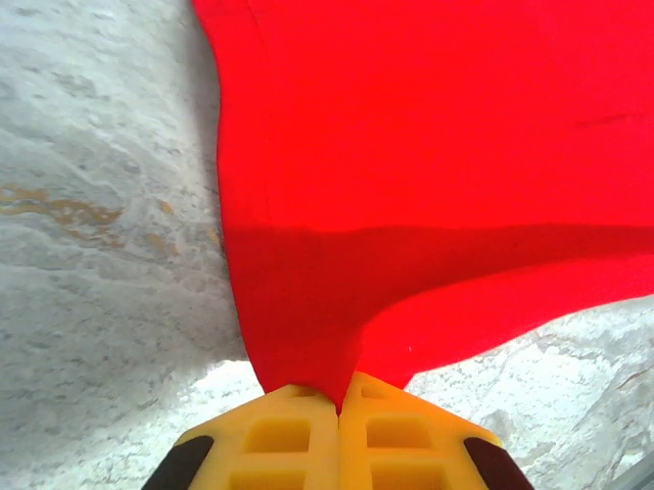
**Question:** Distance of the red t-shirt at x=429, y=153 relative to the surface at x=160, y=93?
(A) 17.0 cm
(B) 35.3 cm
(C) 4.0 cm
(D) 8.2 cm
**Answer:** (D)

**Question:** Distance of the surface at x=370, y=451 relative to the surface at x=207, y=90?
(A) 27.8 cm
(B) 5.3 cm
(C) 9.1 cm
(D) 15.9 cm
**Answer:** (C)

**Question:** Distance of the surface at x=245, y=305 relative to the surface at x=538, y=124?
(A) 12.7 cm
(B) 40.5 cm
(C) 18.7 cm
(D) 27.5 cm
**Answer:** (A)

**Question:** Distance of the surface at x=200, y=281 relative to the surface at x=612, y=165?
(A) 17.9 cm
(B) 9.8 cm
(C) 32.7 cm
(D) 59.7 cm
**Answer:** (A)

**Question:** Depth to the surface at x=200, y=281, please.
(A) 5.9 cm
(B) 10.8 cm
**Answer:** (B)

